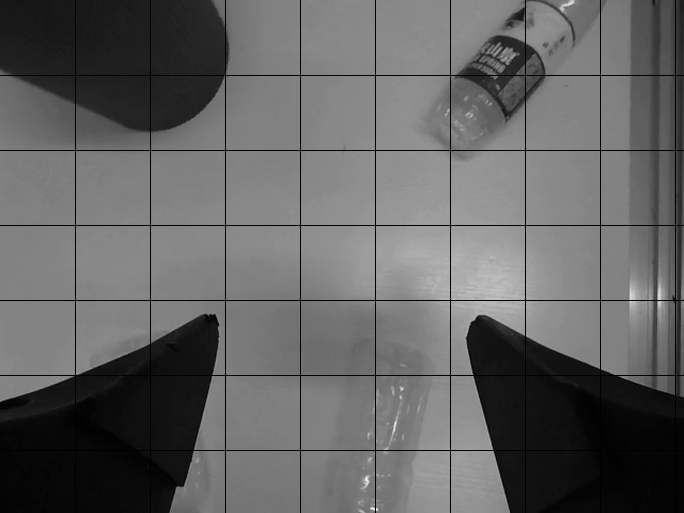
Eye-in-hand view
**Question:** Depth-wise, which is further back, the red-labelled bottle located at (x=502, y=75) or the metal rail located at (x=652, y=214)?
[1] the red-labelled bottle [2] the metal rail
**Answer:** 2

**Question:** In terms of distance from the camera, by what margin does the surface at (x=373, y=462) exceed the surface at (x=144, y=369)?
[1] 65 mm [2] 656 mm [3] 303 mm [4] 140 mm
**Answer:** 3

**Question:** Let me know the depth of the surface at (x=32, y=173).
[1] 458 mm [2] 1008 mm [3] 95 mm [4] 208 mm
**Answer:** 1

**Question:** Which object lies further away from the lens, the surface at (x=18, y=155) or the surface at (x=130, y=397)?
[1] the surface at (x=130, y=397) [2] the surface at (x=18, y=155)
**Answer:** 2

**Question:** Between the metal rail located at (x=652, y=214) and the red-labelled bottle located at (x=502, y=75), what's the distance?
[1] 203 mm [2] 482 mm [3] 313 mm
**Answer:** 1

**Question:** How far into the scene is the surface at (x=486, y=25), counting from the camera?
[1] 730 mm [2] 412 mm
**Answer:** 2

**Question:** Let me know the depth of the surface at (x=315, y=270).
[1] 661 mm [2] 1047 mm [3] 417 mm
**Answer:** 3

